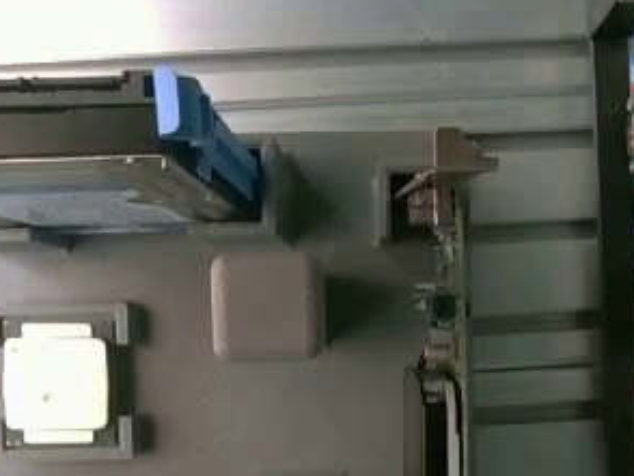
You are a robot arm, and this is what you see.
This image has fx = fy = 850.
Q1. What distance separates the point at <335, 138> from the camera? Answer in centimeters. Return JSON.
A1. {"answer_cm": 37.1}

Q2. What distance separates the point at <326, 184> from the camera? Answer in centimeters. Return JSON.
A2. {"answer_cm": 37.0}

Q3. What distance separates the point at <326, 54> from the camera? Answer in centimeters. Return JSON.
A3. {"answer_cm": 38.0}

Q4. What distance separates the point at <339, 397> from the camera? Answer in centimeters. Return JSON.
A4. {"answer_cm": 36.2}

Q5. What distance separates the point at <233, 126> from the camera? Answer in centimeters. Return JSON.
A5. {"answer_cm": 38.1}

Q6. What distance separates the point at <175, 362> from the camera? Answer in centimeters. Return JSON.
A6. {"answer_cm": 36.7}

